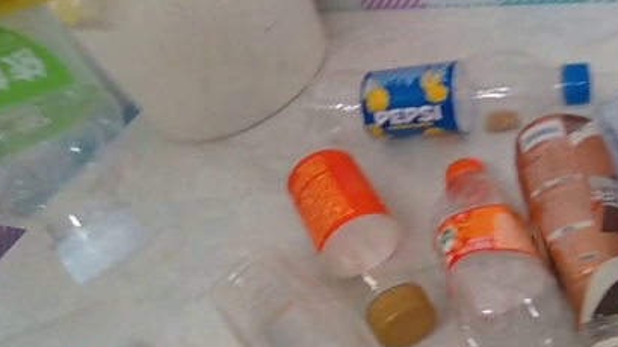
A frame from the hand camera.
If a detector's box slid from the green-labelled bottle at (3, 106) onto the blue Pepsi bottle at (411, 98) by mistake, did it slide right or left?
right
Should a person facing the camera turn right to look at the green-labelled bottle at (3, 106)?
yes
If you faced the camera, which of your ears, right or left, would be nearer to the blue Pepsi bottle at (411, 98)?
left
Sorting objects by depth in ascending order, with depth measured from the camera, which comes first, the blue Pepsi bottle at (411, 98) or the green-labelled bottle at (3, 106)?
the green-labelled bottle
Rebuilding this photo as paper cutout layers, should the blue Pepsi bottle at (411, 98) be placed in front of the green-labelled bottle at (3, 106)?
no
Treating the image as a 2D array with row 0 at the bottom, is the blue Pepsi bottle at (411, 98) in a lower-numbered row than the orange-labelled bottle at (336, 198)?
no
